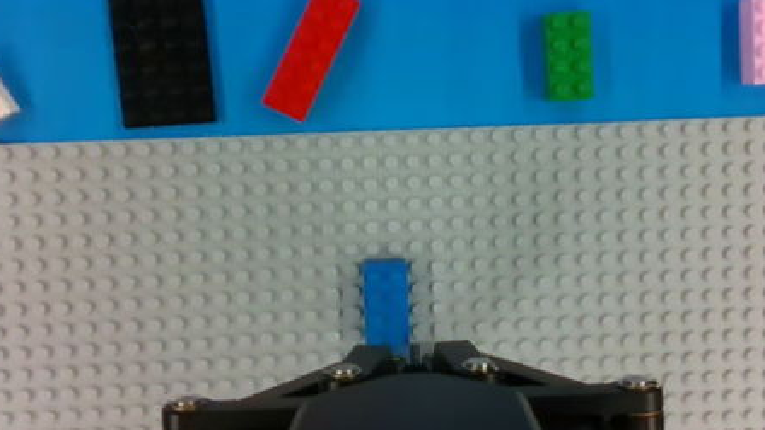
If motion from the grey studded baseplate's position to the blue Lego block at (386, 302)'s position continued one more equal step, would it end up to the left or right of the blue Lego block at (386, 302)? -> right
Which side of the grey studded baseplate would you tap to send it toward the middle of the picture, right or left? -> left
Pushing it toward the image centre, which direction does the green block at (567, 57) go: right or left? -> left
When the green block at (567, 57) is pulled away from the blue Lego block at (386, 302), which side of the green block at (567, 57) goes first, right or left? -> right
